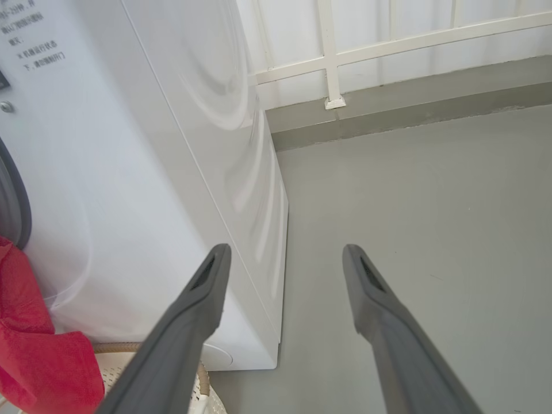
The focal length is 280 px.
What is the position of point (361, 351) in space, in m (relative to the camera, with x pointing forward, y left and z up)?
(0.446, -0.141, -0.240)

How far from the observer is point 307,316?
20.56 inches

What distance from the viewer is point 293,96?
1.219m

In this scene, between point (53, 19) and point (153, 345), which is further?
point (53, 19)

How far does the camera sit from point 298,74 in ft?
3.622

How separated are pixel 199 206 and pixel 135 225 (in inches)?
2.27

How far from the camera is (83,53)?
0.169 meters

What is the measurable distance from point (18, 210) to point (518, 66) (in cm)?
147.1

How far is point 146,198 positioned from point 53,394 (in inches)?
12.06

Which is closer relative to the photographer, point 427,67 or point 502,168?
point 502,168

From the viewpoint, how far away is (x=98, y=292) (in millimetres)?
319

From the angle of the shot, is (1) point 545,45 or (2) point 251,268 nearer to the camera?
(2) point 251,268

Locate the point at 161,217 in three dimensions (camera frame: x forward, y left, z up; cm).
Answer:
(24.2, 9.8, -0.9)

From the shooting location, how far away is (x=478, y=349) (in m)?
0.404

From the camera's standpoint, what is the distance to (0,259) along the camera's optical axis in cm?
29.5

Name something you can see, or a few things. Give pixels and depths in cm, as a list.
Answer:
- white railing (332, 52): 103.4 cm

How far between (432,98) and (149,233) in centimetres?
106.5

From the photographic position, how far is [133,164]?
212 millimetres
